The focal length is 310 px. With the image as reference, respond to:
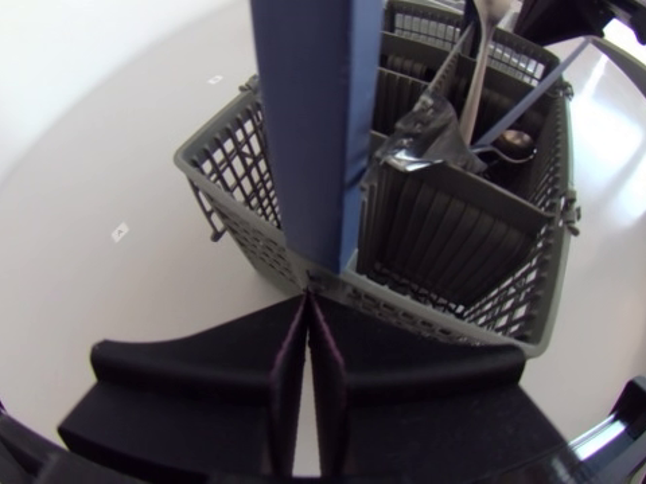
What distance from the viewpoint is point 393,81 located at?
17.6 cm

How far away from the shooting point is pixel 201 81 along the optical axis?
344 mm

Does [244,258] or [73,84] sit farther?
[73,84]

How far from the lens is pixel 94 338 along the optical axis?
7.55 inches

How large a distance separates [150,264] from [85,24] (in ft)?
1.58

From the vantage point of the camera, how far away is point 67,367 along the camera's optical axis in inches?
7.01

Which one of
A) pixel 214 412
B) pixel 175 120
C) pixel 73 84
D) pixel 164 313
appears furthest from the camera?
pixel 73 84

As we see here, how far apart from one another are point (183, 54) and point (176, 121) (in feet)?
0.67

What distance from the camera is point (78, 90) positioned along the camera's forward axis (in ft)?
1.22

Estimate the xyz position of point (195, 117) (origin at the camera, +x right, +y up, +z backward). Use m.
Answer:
(-0.144, 0.140, -0.305)

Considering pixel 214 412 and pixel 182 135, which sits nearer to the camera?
pixel 214 412

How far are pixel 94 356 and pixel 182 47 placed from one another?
56.2 cm

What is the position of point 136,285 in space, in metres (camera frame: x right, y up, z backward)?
(-0.150, -0.038, -0.213)

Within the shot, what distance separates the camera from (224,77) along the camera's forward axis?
341 millimetres

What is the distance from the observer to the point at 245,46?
0.38 metres

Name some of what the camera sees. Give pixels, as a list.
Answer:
- basket wall (442, 229)

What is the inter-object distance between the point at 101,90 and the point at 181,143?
0.995 ft

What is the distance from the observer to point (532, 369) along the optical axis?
164mm
